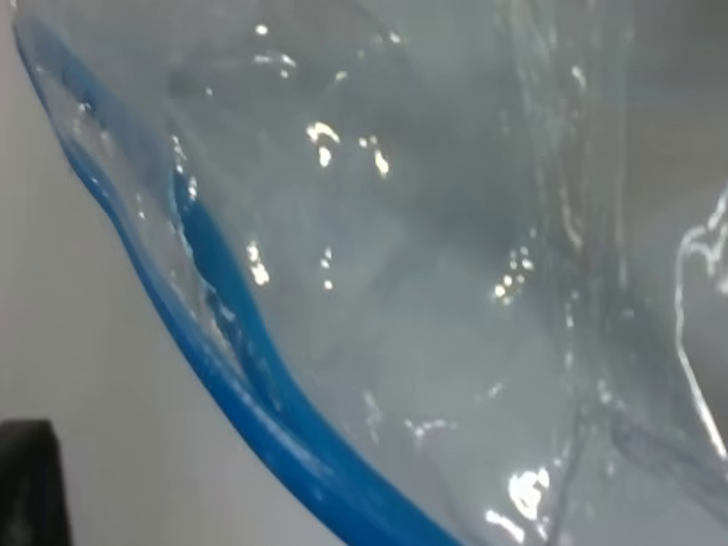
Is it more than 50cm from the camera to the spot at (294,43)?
No
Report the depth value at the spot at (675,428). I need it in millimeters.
146
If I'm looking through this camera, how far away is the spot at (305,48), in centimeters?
21.9
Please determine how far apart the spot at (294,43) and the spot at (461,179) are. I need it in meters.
0.060
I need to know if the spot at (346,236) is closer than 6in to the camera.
No
